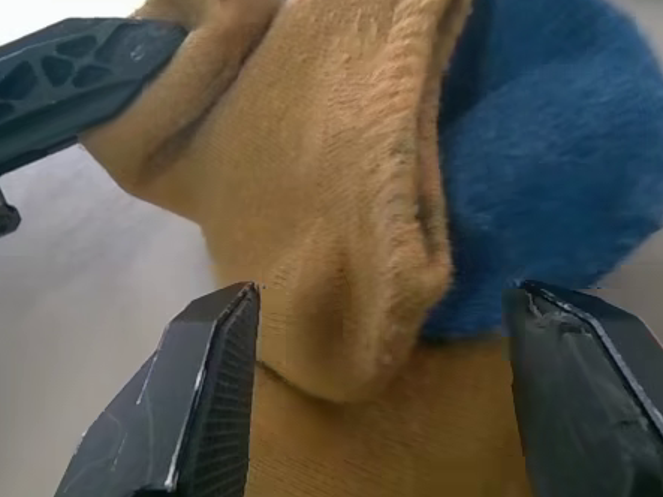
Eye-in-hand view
Give me the depth of pixel x=388, y=3. Measure in m. approx. 0.116m
Depth estimate for pixel x=189, y=376, please. Measure in m. approx. 0.069m
Distance of pixel x=352, y=117 from the lens? Measure in m. approx. 0.112m
Camera distance of pixel x=228, y=319? Measure in m. approx. 0.081m
Please tell me the depth of pixel x=306, y=324 as seen from the camera. Measure in m. approx. 0.112m
